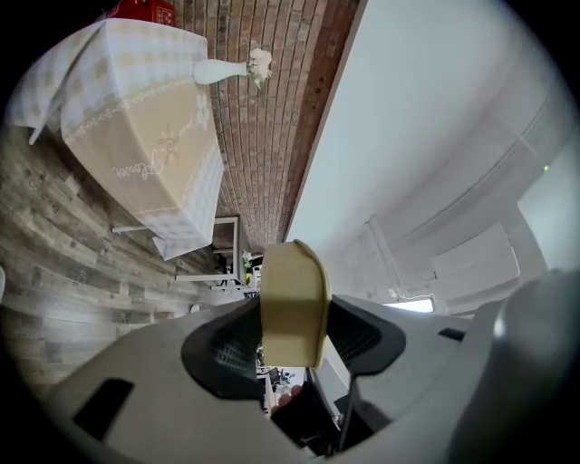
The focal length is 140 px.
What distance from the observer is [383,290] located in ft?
7.034

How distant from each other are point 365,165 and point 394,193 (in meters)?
0.853

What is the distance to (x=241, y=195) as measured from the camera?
4.651 feet

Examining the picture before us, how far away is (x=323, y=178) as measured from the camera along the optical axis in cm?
120.8

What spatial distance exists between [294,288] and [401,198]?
7.724ft

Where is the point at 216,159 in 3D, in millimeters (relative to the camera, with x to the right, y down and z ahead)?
(-461, -445, 719)

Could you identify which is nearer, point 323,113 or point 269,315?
point 269,315

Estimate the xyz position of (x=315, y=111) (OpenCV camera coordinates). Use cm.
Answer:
(17.2, -84.7, 77.6)

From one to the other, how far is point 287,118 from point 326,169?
1.721ft

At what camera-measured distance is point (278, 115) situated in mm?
772

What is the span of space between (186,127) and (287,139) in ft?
2.563

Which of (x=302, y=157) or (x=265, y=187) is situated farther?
(x=265, y=187)

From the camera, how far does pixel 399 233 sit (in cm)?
192.3

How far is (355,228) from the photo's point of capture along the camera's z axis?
2442 mm

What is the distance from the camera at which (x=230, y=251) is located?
2651mm

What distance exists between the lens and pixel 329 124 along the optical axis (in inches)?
29.94

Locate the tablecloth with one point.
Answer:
[137, 126]

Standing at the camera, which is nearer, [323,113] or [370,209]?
[323,113]
